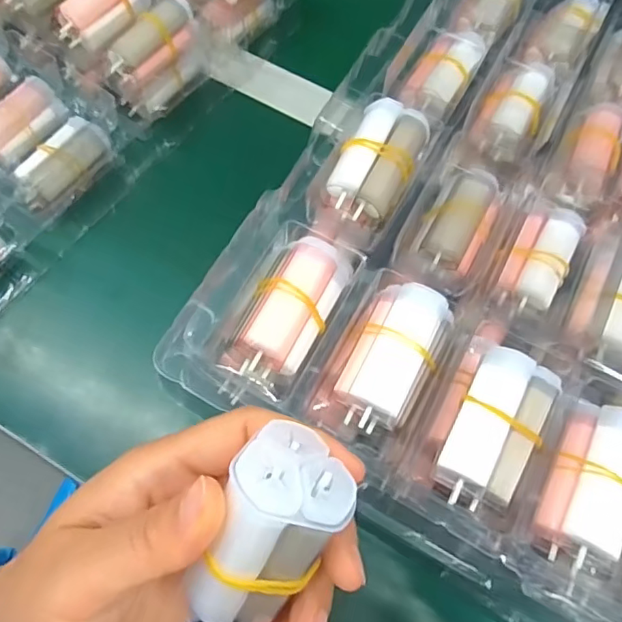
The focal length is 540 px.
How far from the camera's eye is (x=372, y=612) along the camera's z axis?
0.37 meters

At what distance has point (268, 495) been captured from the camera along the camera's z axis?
148mm

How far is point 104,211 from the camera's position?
0.36 m

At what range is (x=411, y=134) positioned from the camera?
0.942ft

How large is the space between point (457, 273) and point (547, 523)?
0.452 ft

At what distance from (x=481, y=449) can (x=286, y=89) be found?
32.4 cm

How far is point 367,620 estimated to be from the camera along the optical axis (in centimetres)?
36.5

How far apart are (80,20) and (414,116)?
240 mm

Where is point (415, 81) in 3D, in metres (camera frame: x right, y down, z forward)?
(0.067, -0.150, 0.351)

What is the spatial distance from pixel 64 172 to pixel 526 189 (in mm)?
288

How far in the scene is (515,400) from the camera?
9.34 inches

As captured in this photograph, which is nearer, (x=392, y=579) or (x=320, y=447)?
(x=320, y=447)

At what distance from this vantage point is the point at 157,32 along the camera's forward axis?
34.3 cm

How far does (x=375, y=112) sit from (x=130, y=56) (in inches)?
6.72

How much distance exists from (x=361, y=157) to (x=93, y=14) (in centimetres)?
22.8

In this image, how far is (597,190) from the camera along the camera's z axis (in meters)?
0.33

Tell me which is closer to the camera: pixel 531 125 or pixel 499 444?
pixel 499 444

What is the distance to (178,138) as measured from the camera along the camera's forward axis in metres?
0.39

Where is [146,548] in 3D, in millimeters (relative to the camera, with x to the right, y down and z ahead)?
(-48, 68, 153)

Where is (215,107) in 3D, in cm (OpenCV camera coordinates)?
(-7.4, -15.7, 40.4)

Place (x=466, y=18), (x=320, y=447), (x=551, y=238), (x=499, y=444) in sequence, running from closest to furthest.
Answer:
(x=320, y=447)
(x=499, y=444)
(x=551, y=238)
(x=466, y=18)

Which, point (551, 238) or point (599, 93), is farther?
point (599, 93)

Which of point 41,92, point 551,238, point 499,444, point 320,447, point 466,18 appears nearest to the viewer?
point 320,447
